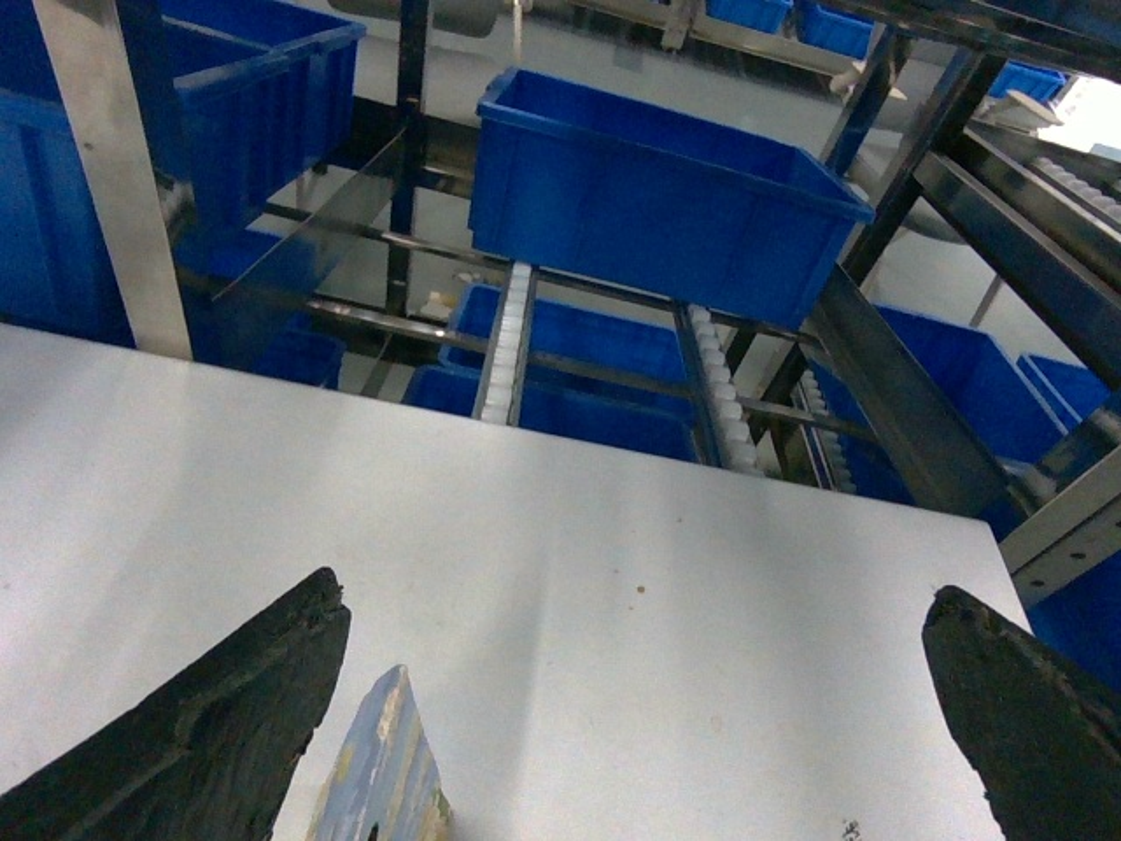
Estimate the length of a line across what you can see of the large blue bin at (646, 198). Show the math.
Actual size ≈ 43.4 cm
Edges: (479, 153), (839, 250)
Size in pixels = √((839 − 479)² + (250 − 153)²) = 373 px
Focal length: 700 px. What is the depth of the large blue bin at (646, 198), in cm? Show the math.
Depth = focal length × actual size / size in pixels = 700 × 43.4 / 373 = 81.4 cm
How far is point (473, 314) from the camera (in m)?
1.204
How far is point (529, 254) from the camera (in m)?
0.841
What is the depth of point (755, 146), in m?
1.016
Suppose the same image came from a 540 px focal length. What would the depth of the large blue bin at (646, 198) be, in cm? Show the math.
Depth = focal length × actual size / size in pixels = 540 × 43.4 / 373 = 62.8 cm
